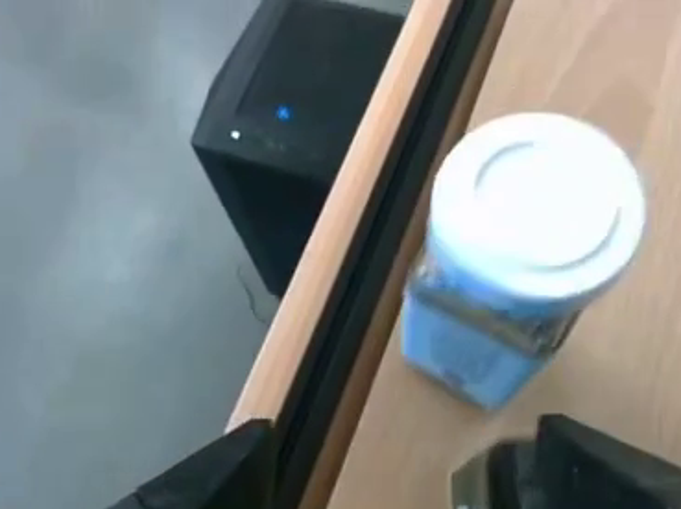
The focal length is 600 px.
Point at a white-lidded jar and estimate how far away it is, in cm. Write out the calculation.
Location: (536, 222)
Edges: (433, 186), (581, 309)
Apparent size = sqrt((581 - 433)^2 + (309 - 186)^2) = 192 px
True size ≈ 3.9 cm
Depth = focal length * true size / apparent size = 600 * 3.9 / 192 = 12.2 cm
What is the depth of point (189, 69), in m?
1.359
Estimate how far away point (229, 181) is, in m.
0.712
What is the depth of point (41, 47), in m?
1.411
